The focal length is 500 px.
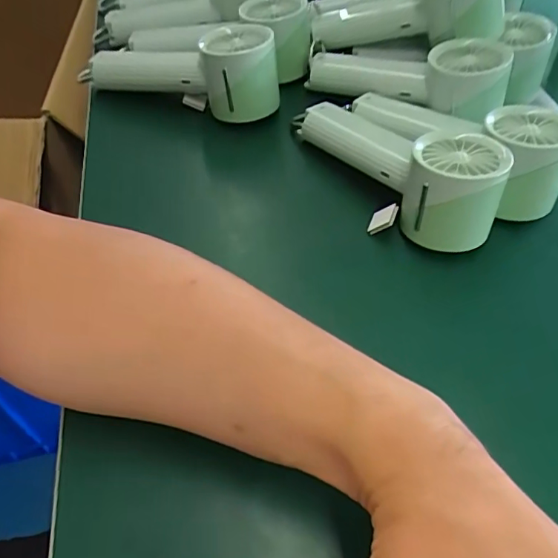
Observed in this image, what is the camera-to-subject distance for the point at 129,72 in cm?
43.5

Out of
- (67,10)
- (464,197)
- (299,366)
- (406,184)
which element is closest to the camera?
(299,366)

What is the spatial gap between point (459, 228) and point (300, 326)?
15.2 centimetres

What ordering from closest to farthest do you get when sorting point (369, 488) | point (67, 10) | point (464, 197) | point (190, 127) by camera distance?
1. point (369, 488)
2. point (464, 197)
3. point (190, 127)
4. point (67, 10)

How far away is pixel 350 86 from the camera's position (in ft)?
1.507

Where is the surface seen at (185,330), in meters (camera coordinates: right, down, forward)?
(-0.041, 0.023, 0.220)

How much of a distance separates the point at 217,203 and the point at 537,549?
393 mm

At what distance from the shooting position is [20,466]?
1000 millimetres

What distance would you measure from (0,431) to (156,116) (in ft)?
2.401

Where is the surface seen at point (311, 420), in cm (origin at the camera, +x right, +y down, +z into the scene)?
(1.3, 5.7, 20.1)

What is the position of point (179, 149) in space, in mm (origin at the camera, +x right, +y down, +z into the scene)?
(-92, -120, 461)

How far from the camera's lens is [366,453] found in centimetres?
18.8

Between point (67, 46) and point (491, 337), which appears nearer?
point (491, 337)

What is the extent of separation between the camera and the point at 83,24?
54.3 cm

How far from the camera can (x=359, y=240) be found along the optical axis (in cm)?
36.4

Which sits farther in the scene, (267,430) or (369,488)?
(267,430)

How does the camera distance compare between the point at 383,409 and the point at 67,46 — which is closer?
the point at 383,409

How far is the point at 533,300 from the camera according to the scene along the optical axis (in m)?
0.342

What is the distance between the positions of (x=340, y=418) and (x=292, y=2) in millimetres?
345

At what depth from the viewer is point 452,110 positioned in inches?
15.47

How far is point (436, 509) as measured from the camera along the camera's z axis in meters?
0.168

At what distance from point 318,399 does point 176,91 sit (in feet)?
1.133

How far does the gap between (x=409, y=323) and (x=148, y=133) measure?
11.58 inches
